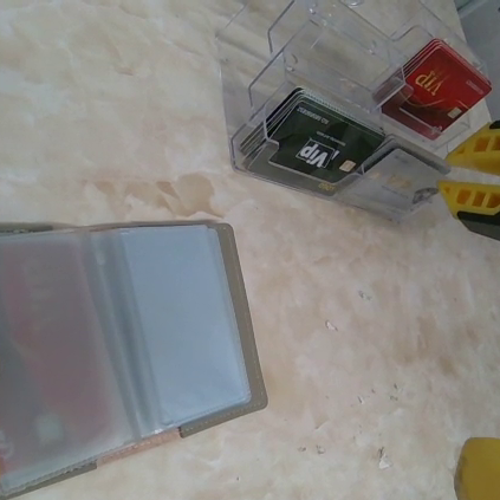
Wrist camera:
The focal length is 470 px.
Question: which way to nudge the arm for the card holder located at column 88, row 343, left or right
Answer: Left, no doubt.

Question: Where does the red card located at column 30, row 355 sit, left or right, with respect to the gripper?
Answer: From what I can see, left.

Question: What distance along the pointing axis separates the jaws from the card holder located at column 88, row 343?
Answer: About 9.4 cm, forward only.

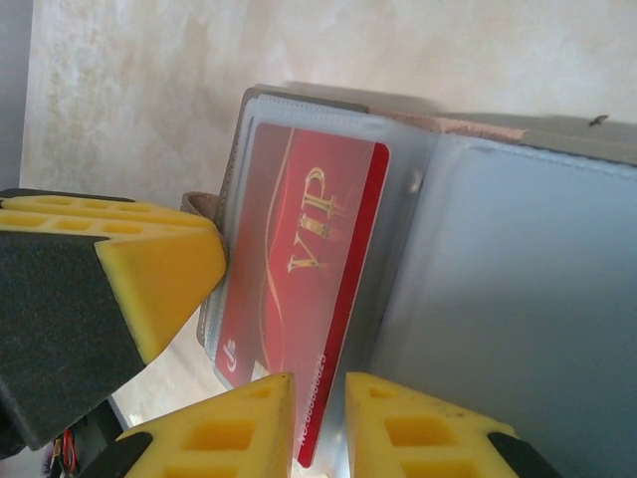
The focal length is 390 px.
Question: which way to nudge the arm for the facing sleeve located at column 519, row 298, left or right
Answer: Right, no doubt.

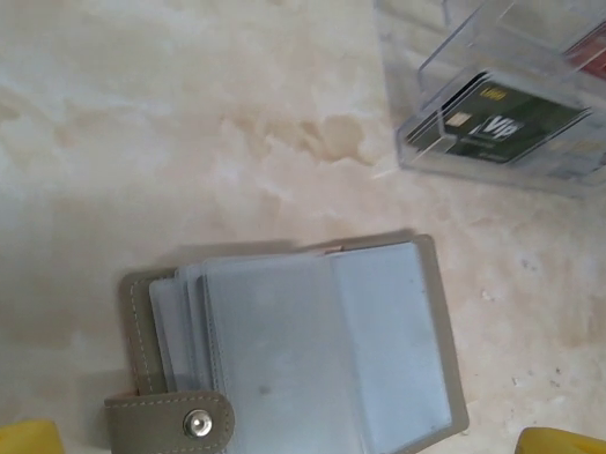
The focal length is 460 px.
Question: which way to nudge the arm for the dark card located at column 495, row 125, left or right
Answer: Right, no doubt.

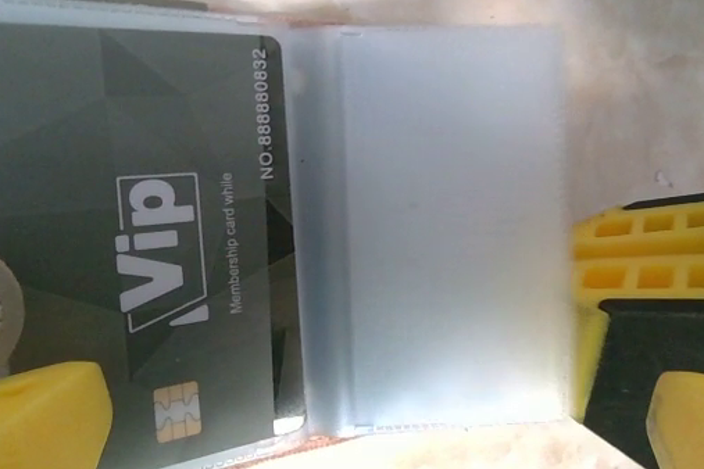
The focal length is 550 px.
Question: which way to nudge the arm for the dark VIP card located at column 135, row 233, left or right
Answer: Left, no doubt.

